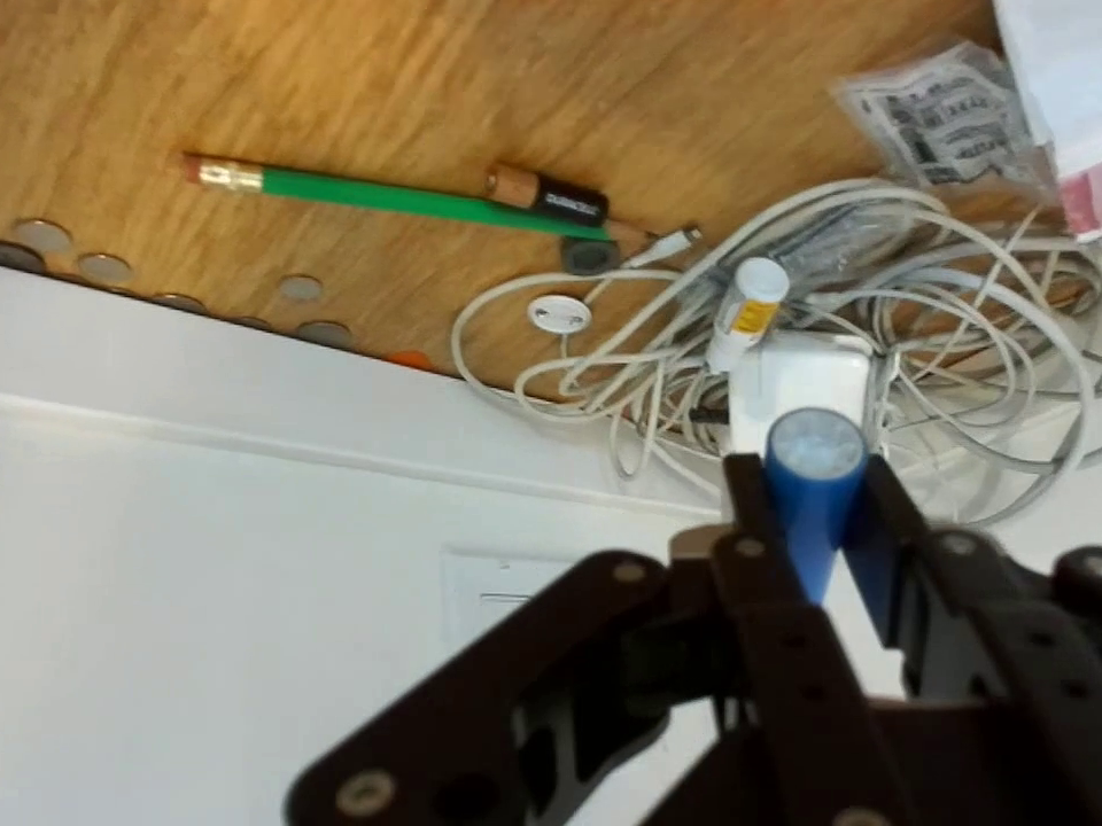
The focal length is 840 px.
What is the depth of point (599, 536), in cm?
52.8
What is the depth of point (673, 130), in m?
0.322
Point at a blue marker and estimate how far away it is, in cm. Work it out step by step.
Location: (817, 445)
Opposite edges: (770, 492), (850, 513)
Span in pixels = sqrt((850 - 770)^2 + (513 - 492)^2) = 83 px
Real span ≈ 1.5 cm
Depth = focal length * real span / span in pixels = 840 * 1.5 / 83 = 15.2 cm
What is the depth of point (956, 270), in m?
0.398
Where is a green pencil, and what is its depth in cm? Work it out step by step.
Location: (220, 173)
Opposite edges: (184, 167), (616, 234)
Span in pixels = sqrt((616 - 184)^2 + (234 - 167)^2) = 437 px
Real span ≈ 16.3 cm
Depth = focal length * real span / span in pixels = 840 * 16.3 / 437 = 31.3 cm
